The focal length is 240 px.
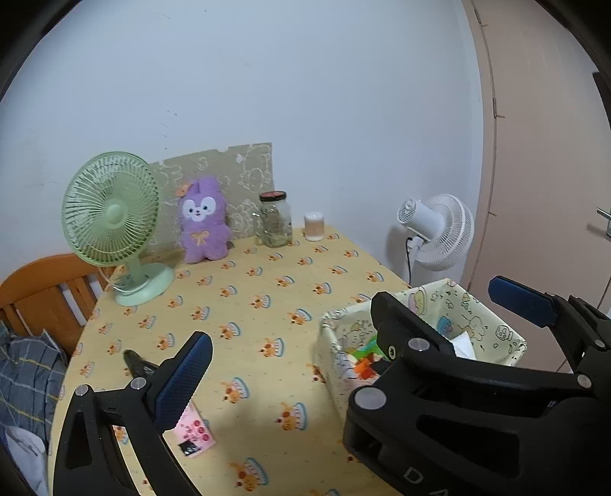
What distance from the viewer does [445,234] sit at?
2.275ft

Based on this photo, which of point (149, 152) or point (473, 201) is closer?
point (149, 152)

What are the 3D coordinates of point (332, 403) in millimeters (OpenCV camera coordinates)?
(29, 161, 244)

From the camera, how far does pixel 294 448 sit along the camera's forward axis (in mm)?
195

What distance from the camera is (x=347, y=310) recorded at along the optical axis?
0.245 m

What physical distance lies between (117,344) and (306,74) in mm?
828

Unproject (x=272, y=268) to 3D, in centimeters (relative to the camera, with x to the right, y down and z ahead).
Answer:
(-7.9, 0.5, 52.8)

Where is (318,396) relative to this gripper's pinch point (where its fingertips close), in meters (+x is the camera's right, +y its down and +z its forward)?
(0.013, 0.122, 0.124)

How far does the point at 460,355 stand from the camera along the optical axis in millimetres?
216

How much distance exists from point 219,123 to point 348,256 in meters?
0.505

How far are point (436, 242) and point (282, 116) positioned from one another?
639 millimetres

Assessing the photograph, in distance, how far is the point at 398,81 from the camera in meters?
0.615

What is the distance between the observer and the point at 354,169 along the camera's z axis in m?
0.730

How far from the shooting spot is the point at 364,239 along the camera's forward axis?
874 mm

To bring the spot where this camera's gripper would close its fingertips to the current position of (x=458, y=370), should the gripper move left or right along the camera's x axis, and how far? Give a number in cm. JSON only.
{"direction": "right", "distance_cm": 4.3}

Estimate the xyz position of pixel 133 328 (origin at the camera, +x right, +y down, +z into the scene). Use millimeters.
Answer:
(-335, 119, 350)

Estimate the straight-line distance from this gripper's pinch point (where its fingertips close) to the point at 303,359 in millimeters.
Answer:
201

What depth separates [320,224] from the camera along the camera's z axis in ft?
2.110

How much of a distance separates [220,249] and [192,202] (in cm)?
14.6

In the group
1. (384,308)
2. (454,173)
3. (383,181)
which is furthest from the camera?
(454,173)

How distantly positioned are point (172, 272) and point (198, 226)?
13.3 cm

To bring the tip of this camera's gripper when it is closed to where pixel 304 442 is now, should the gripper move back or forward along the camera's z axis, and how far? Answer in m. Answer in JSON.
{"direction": "forward", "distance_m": 0.070}

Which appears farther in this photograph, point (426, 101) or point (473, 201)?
point (473, 201)

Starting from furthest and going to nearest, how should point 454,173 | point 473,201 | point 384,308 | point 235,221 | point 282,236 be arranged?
point 473,201
point 454,173
point 235,221
point 282,236
point 384,308

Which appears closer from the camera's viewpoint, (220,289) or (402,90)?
(220,289)

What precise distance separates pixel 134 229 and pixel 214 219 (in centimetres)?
22.6

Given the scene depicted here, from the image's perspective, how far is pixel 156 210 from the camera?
39.3cm
